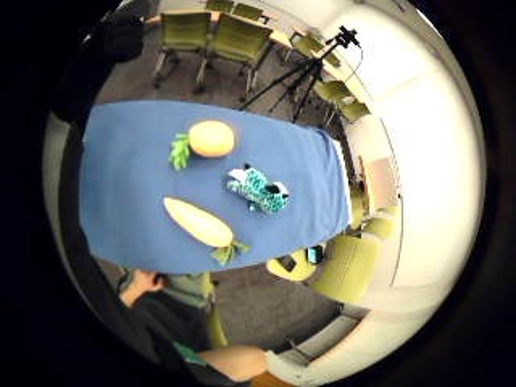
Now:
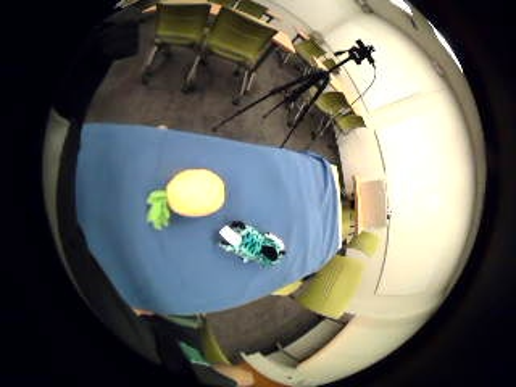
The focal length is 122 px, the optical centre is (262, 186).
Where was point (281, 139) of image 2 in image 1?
hidden
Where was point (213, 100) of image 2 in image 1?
[221, 98]
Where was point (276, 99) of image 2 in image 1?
[279, 91]
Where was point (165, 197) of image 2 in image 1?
[187, 138]
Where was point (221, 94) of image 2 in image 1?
[229, 93]
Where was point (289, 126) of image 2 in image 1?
[295, 118]
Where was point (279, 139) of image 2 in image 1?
hidden
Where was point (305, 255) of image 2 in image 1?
[313, 217]
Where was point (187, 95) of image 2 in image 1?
[198, 96]
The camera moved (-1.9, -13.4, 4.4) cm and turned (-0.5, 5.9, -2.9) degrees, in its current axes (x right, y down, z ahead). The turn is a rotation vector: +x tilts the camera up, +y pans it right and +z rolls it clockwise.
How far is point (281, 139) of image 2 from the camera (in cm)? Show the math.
In image 1: hidden, so can't triangulate
Depth by eye ≈ 141.9 cm
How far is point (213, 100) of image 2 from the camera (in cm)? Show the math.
In image 1: (221, 98)
Lens distortion: too large to triangulate
Depth by eye ≈ 101.8 cm
